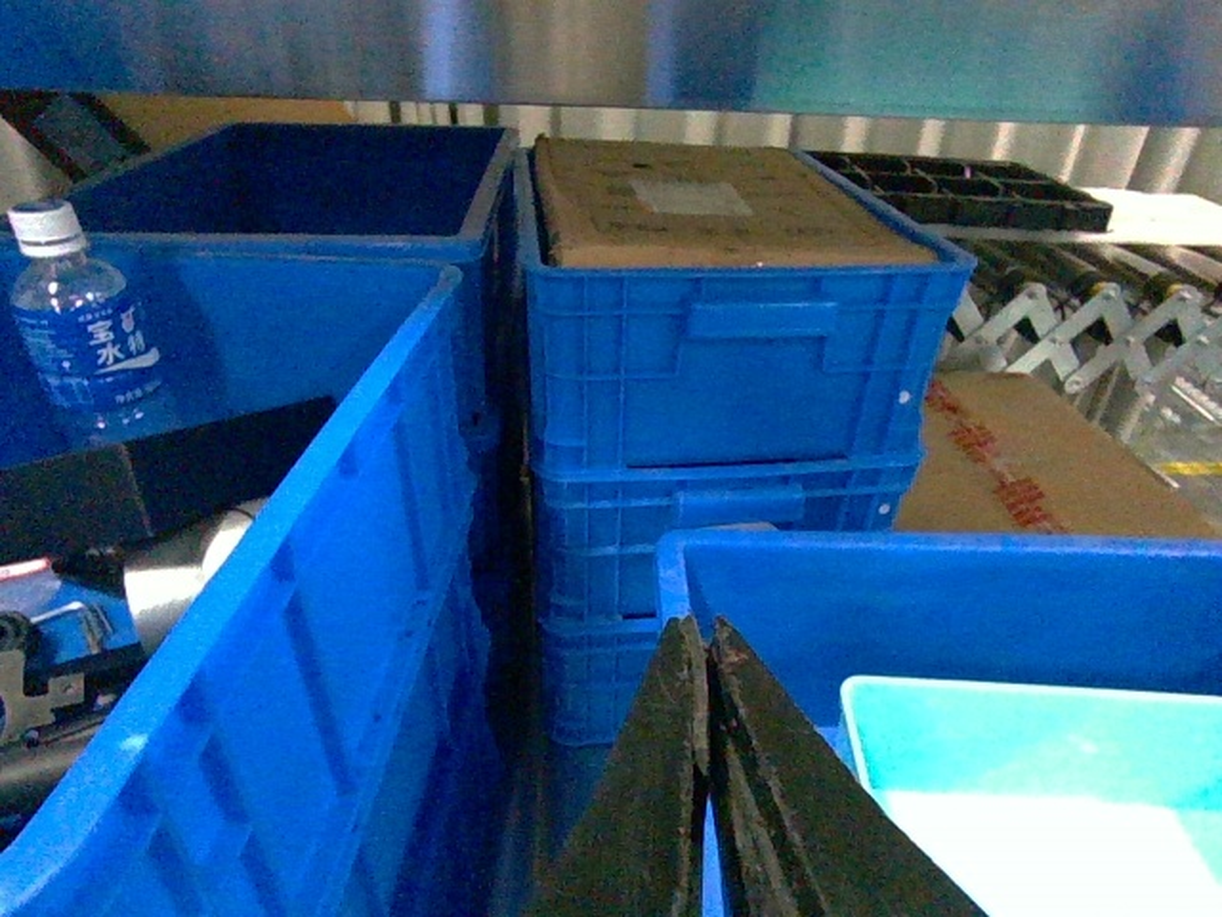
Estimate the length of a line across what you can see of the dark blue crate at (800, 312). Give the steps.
Real size ≈ 30.8 cm
Edge pixels: (527, 312), (949, 312)
Size in the image = 949 − 527 = 422 px
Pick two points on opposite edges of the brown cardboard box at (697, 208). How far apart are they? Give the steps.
Real size ≈ 28.7 cm
Edge pixels: (542, 201), (874, 217)
Size in the image = √((874 − 542)² + (217 − 201)²) = 332 px
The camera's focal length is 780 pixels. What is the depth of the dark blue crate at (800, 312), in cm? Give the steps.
Distance from the camera = focal length × real size / size in the image = 780 × 30.8 / 422 = 56.9 cm
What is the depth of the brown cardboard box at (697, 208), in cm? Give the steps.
Distance from the camera = focal length × real size / size in the image = 780 × 28.7 / 332 = 67.4 cm
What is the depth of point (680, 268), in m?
0.521
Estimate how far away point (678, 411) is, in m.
0.573
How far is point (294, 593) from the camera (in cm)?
26.9
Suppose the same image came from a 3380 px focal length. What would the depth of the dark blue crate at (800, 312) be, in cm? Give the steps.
Distance from the camera = focal length × real size / size in the image = 3380 × 30.8 / 422 = 246.7 cm
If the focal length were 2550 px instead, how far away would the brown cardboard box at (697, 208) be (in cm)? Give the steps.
Distance from the camera = focal length × real size / size in the image = 2550 × 28.7 / 332 = 220.4 cm
